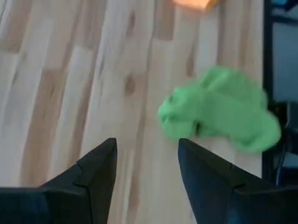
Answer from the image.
The green towel at <220, 118> has a depth from the camera of three hundred eighteen millimetres.
The longest measurement of the green towel at <220, 118> is around one hundred ninety-seven millimetres.
For the green towel at <220, 118>, the width is one hundred thirteen millimetres.
